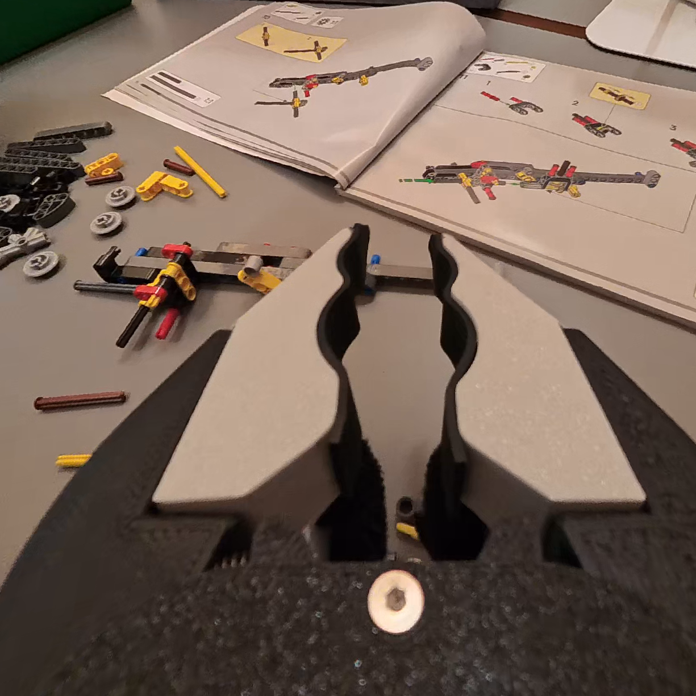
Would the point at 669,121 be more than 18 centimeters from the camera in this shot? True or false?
True

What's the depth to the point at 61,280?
Roughly 28.2 centimeters

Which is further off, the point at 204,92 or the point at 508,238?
The point at 204,92

